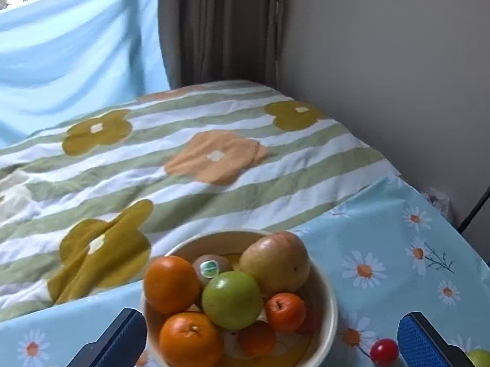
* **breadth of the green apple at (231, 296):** 53 millimeters
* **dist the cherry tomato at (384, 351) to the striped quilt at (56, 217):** 766 millimeters
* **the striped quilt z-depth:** 615 millimeters
